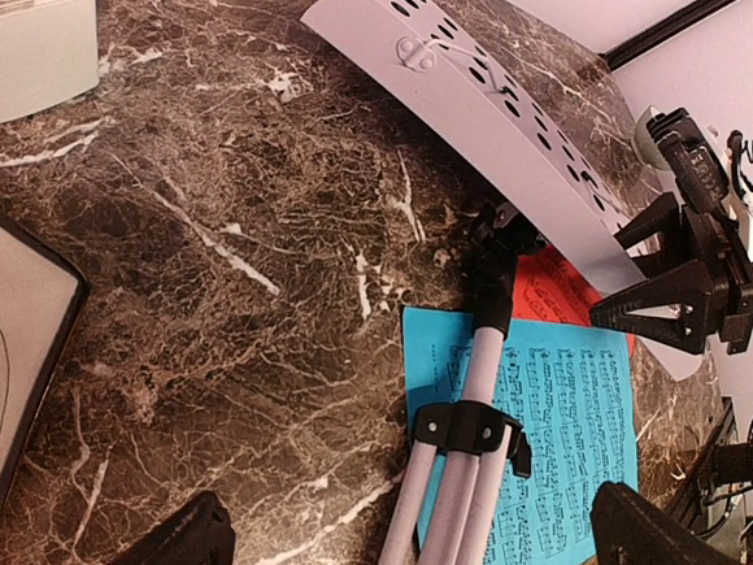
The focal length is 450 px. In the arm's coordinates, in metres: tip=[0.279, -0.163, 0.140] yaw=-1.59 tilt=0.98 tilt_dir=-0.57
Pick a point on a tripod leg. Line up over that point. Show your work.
Tripod leg: at (422, 456)
Spot straight below the gripper: (247, 478)
Gap right in the image ≈ 0.093 m
Gap up in the image ≈ 0.012 m
Image right, in the arm's axes = (cos(yaw), sin(yaw)) = (cos(-1.59), sin(-1.59)) = (-0.019, -1.000)
Image up, in the arm's axes = (-sin(yaw), cos(yaw)) = (1.000, -0.019)
Move = gap right × image right + gap up × image up = 0.093 × (-0.019, -1.000) + 0.012 × (1.000, -0.019) = (0.010, -0.093) m
New position = tip + move = (0.279, -0.163) + (0.010, -0.093) = (0.289, -0.256) m
Distance to move = √(0.010² + (-0.093)²) = 0.094 m
Lined up already (within 0.02 m)? 0.094 ≥ 0.02, so no
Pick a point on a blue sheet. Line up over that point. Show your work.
Blue sheet: at (564, 374)
Spot straight below the gripper: (247, 478)
Gap right in the image ≈ 0.257 m
Gap up in the image ≈ 0.071 m
Image right, in the arm's axes = (cos(yaw), sin(yaw)) = (cos(-1.59), sin(-1.59)) = (-0.019, -1.000)
Image up, in the arm's axes = (-sin(yaw), cos(yaw)) = (1.000, -0.019)
Move = gap right × image right + gap up × image up = 0.257 × (-0.019, -1.000) + 0.071 × (1.000, -0.019) = (0.066, -0.258) m
New position = tip + move = (0.279, -0.163) + (0.066, -0.258) = (0.345, -0.421) m
Distance to move = √(0.066² + (-0.258)²) = 0.266 m
Lined up already (within 0.02 m)? 0.266 ≥ 0.02, so no
